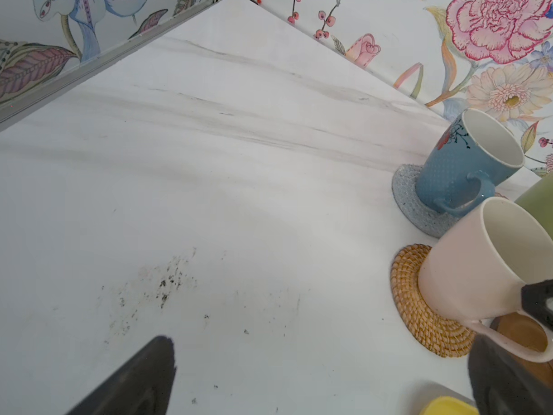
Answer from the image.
Say how far pixel (401, 50) is from pixel (189, 99). [cm] 38.7 centimeters.
Say how far pixel (387, 407) is from pixel (182, 70). [cm] 38.0 centimeters.
Say how far pixel (549, 157) is from pixel (188, 270). [cm] 67.3 centimeters.
Pixel (387, 407) closer than 56 centimeters to the lens? Yes.
How far is pixel (182, 70) from where the picture was taken in cm? 37.1 centimeters.
What's the depth to pixel (151, 120) in cm? 32.1 centimeters.
Quick one: depth of pixel (549, 157) in cm? 52.2 centimeters.
In terms of distance from the camera, does pixel (189, 99) exceed pixel (188, 270)? Yes.
